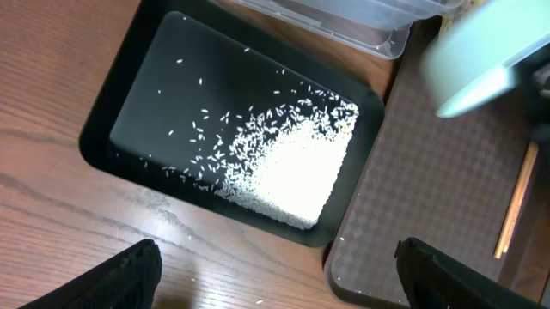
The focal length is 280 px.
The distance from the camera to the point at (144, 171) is 30.0cm.
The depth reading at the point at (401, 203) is 36.9cm.
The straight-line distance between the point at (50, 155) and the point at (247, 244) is 22.6cm.
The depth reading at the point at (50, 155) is 28.0cm.
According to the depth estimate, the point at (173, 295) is 31.6cm from the camera.
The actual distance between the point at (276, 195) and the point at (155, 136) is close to 15.0cm.
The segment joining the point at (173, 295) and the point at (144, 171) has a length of 14.6cm.
